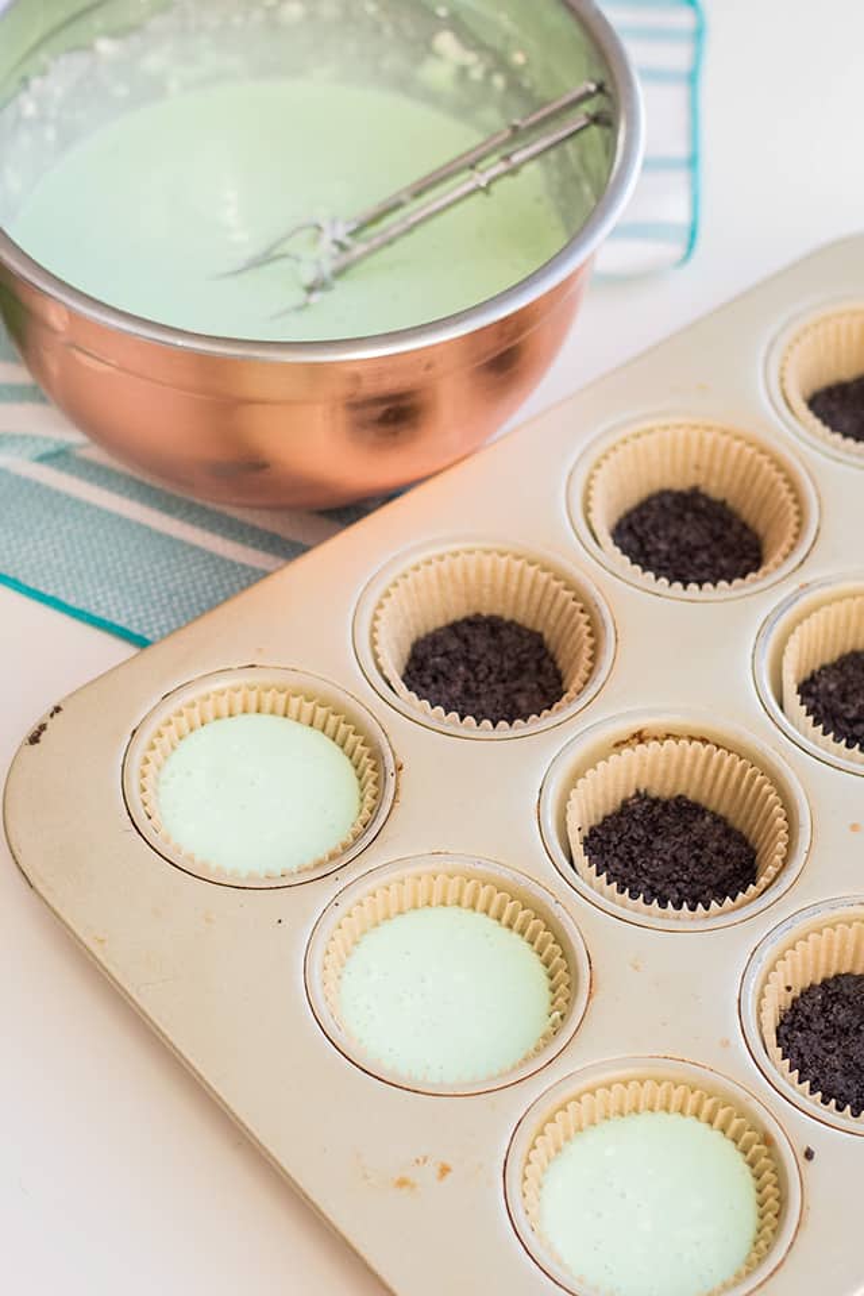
What depth would a depth sensor at the camera report for the cupcake pan cavity at <450, 894>? I need it in inches.
Around 27.3 in.

the cupcake pan cavity at <450, 894> how wide
I need it in inches.
Something like 2.8 in.

Is the breadth of the white paper cupcake liner at <462, 899> smaller than 3 in? (Y/N)
Y.

